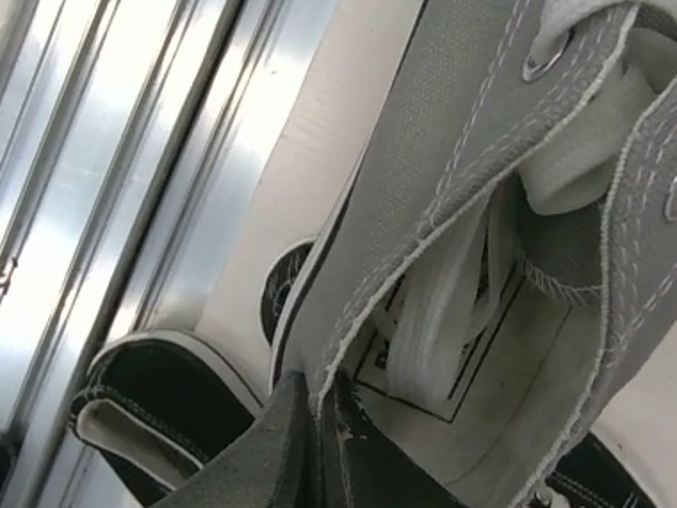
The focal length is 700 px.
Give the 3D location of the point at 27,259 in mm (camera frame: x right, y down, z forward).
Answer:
(-134, 2, 300)

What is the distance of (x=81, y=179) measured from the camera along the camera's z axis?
29.9 cm

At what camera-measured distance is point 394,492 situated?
0.08m

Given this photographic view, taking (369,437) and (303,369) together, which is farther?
(303,369)

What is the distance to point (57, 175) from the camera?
0.30 metres

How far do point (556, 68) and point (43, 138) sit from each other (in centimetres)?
23.0

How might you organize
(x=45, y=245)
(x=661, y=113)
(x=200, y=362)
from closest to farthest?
(x=661, y=113)
(x=200, y=362)
(x=45, y=245)

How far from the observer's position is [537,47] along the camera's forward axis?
141 millimetres

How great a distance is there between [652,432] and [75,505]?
27.6 cm

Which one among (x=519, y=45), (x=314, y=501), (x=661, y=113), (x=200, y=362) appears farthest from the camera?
(x=200, y=362)

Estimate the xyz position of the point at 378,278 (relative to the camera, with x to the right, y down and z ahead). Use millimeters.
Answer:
(8, 5, 133)

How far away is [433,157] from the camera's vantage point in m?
0.15

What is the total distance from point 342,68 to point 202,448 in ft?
0.55

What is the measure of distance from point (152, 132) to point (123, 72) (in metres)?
0.03

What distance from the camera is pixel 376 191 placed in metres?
0.16

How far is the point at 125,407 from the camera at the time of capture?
242 millimetres

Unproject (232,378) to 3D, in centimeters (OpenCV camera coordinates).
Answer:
(-4.4, 5.2, 29.0)

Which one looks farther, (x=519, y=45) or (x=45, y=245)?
(x=45, y=245)

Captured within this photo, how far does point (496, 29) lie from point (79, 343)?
232 millimetres

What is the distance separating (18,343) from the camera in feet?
1.00

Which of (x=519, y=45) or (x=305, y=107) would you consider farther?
(x=305, y=107)

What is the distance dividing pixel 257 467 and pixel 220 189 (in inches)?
8.95

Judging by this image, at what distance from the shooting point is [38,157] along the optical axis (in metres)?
0.29
